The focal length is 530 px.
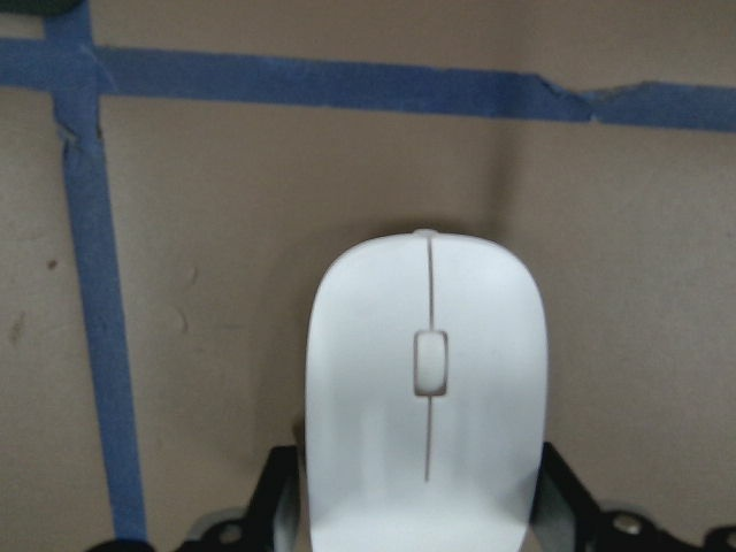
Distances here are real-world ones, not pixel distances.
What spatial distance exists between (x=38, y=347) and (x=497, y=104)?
0.13 m

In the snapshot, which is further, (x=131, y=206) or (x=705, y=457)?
(x=705, y=457)

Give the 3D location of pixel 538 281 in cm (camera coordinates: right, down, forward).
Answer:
(4.3, 0.1, 13.8)

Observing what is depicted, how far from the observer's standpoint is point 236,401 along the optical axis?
0.486 ft

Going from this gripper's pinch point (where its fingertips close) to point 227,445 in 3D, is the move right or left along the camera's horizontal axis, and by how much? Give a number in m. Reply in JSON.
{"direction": "left", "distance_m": 0.053}

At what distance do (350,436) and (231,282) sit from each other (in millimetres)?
48

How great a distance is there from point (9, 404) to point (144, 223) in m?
0.07

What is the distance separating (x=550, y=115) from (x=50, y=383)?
0.14m

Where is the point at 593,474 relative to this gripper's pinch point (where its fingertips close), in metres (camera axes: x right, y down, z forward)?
(0.056, 0.003, 0.002)

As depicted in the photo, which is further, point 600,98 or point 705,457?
point 705,457

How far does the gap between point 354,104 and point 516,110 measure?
0.04 meters

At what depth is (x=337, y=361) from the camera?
0.397ft

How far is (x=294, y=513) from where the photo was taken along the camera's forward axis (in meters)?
0.15

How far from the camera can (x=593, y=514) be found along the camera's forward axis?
0.11 meters

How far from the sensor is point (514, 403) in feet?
0.41

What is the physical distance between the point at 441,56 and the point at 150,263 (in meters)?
0.08

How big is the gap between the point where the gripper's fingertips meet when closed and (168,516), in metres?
0.07

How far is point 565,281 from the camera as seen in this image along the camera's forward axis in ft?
0.45

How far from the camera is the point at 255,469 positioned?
157mm

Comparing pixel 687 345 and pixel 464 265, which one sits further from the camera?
pixel 687 345

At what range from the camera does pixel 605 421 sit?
0.15 meters

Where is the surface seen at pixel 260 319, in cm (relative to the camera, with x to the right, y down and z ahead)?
(-2.9, 1.1, 13.9)

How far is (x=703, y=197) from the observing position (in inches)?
5.17

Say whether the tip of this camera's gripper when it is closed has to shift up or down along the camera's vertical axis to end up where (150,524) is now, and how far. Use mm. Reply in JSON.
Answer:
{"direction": "down", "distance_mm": 19}

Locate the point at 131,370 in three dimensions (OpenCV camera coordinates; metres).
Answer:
(-0.064, 0.025, 0.143)
